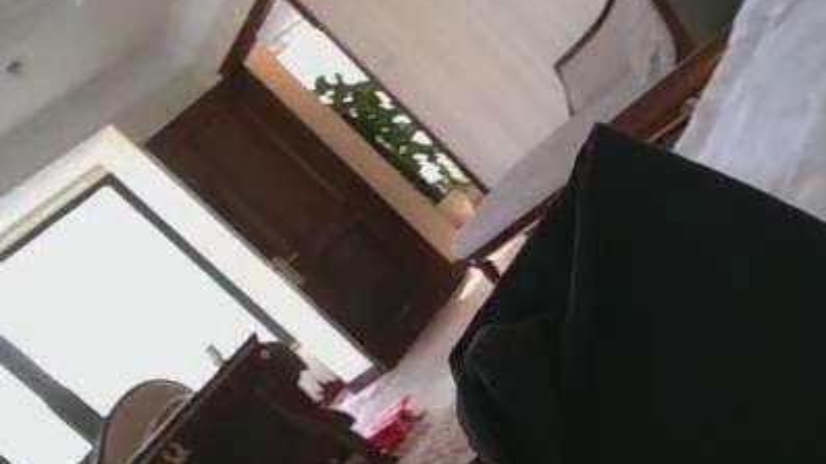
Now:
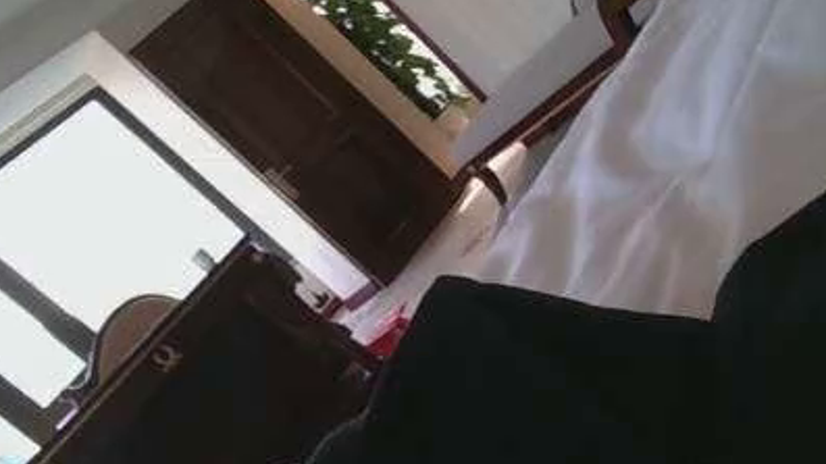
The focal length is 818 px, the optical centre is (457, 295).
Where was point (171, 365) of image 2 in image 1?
[181, 462]
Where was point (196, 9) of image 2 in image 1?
[209, 104]
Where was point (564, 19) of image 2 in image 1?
[562, 120]
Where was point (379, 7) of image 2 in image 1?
[383, 97]
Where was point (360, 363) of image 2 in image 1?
[363, 455]
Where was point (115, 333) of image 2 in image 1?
[123, 421]
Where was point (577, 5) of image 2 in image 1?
[574, 107]
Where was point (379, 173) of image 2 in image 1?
[383, 258]
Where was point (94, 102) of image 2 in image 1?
[106, 189]
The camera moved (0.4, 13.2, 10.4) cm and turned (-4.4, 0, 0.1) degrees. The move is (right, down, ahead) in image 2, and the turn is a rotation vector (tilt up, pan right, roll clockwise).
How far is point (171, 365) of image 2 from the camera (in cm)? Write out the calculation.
Same point in image 1: (181, 462)
Lens distortion: small
Without the rotation = (181, 462) rotated by (4.4, 0, -0.1) degrees = (185, 398)
Shift in y = 398 - 365 = 33 px
Pixels from centre = 398 - 295 = 103 px
Depth = (focal length · move down - pixels from centre · move ahead) / shift = (818 · 13.2 - 103 · 10.4) / 33 = (10797.6 - 1071.2) / 33 = 9726.4 / 33 = 294.7 cm
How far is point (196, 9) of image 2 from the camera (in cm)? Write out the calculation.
Same point in image 1: (209, 104)
Lens distortion: small
Without the rotation = (209, 104) rotated by (4.4, 0, -0.1) degrees = (203, 37)
Shift in y = 37 - 9 = 28 px
Pixels from centre = 37 - 295 = -258 px
Depth = (focal length · move down - pixels from centre · move ahead) / shift = (818 · 13.2 - (-258) · 10.4) / 28 = (10797.6 - (-2683.2)) / 28 = 13480.8 / 28 = 481.5 cm
